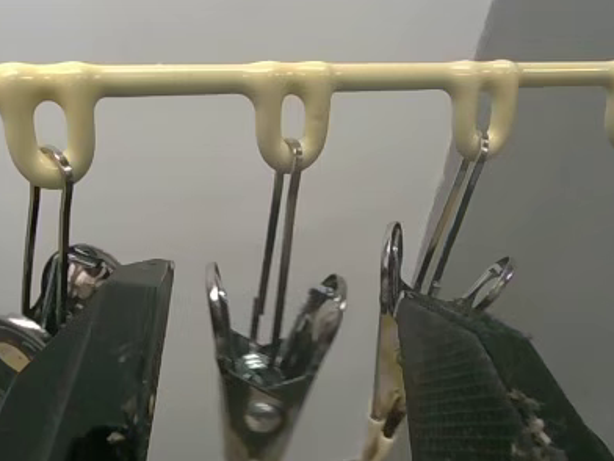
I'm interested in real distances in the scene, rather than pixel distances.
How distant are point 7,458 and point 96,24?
58.9 cm

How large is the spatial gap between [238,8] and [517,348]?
0.617 m

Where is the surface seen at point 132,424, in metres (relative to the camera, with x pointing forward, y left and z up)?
(0.062, 0.018, -0.020)

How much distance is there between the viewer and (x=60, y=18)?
22.03 inches

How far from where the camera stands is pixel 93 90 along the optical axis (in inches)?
5.09

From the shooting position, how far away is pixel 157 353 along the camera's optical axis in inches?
2.90

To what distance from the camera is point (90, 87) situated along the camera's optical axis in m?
0.128

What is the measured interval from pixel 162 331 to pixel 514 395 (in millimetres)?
43

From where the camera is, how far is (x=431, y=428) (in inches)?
3.42

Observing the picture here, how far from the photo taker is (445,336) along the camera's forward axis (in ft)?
0.289

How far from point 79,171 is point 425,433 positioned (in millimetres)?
99

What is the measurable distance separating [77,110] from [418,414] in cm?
9.2

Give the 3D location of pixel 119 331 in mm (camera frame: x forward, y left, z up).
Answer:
(72, 23, -12)

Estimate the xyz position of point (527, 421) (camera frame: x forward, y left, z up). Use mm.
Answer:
(69, -24, -21)

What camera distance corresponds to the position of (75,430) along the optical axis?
0.193ft

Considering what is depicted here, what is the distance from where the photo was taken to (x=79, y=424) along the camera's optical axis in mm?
59

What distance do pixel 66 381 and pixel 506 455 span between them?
0.049m

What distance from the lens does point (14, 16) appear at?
544mm
